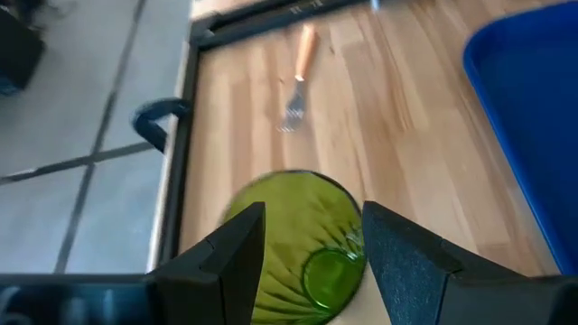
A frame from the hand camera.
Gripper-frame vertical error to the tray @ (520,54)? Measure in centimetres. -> Up 6.2 centimetres.
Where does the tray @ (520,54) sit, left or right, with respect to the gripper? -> Right.
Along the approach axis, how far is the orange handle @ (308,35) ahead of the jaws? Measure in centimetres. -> About 41.8 centimetres.
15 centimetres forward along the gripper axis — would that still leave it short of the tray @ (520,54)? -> Yes.
